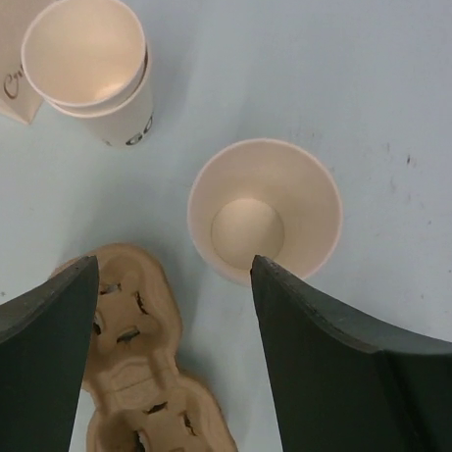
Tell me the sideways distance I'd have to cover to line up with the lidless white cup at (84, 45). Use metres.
left 0.071m
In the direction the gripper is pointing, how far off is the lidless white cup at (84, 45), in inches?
8.3in
